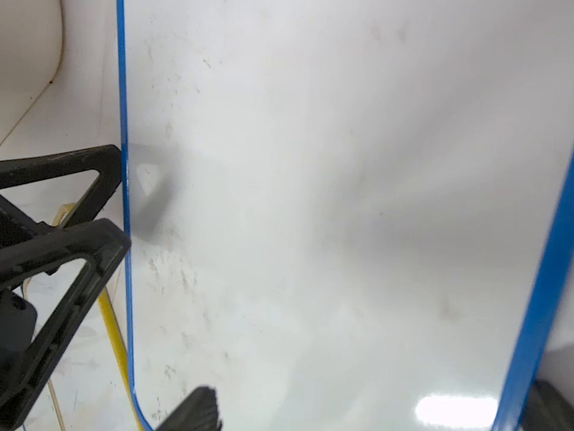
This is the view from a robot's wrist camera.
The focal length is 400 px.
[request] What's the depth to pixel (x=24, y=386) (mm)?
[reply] 177 mm.
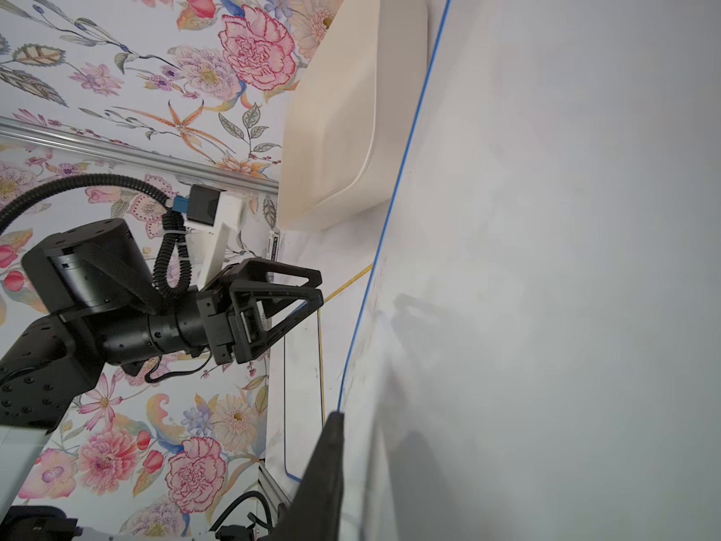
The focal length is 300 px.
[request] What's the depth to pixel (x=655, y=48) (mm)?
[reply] 166 mm.
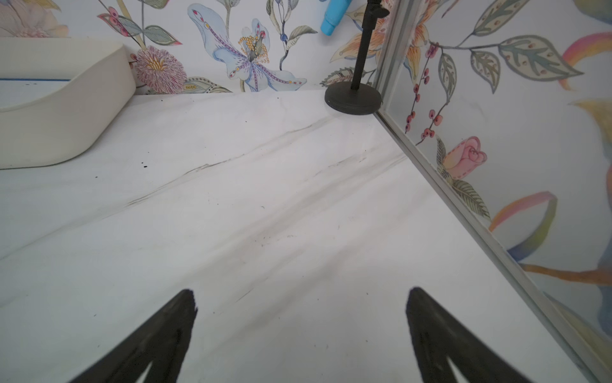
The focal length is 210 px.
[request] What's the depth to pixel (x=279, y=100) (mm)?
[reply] 459 mm.
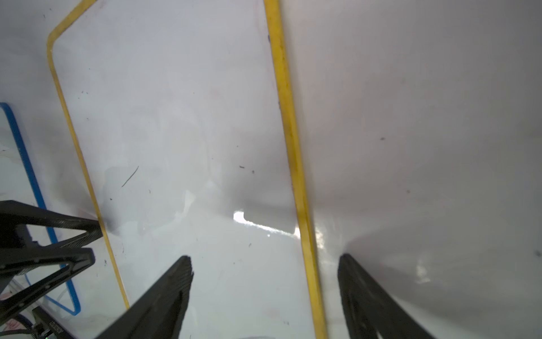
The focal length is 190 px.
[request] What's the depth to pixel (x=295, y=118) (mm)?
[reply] 92 mm.
